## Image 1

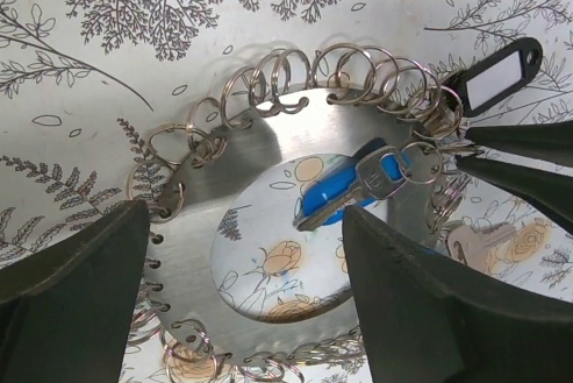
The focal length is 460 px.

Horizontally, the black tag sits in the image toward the right.
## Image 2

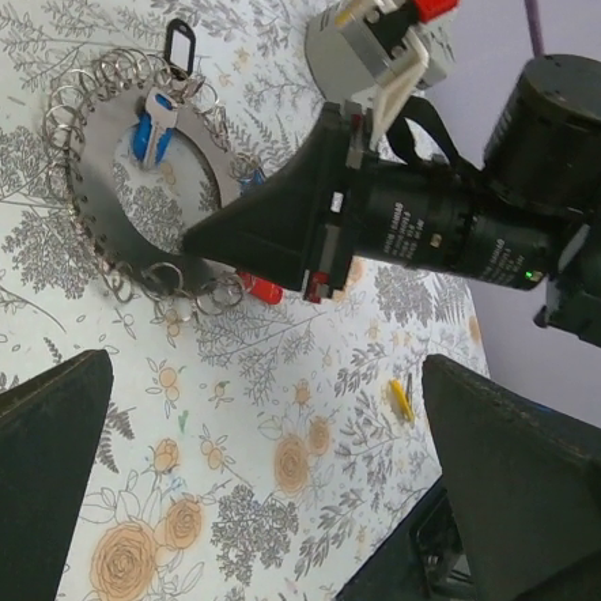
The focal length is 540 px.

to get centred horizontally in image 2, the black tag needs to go right.
